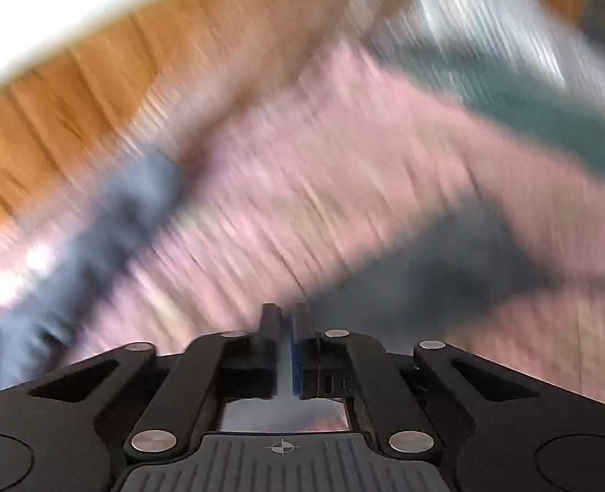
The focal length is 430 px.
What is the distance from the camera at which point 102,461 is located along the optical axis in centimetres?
5.2

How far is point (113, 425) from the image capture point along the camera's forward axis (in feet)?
0.21

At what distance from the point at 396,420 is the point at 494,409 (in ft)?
0.06

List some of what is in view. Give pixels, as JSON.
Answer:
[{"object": "pink blanket", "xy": [308, 175]}]

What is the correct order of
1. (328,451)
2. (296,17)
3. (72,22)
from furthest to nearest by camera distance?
(296,17)
(72,22)
(328,451)

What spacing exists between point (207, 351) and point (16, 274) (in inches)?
19.02

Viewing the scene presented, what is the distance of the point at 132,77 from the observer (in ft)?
1.57

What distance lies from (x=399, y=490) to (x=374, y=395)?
2.3cm

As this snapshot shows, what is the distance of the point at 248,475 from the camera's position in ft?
0.17

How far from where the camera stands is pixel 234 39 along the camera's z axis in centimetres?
50.8

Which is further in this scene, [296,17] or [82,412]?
[296,17]

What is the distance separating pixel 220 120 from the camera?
1.797 feet

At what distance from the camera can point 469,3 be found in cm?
54.0

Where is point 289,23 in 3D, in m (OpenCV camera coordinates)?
(-0.015, -0.291, 0.523)

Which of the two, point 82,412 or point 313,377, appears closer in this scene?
point 82,412

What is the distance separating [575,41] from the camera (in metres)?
0.47

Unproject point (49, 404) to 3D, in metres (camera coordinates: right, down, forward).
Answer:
(-0.042, 0.028, 0.062)

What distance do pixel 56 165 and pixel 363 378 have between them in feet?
1.76
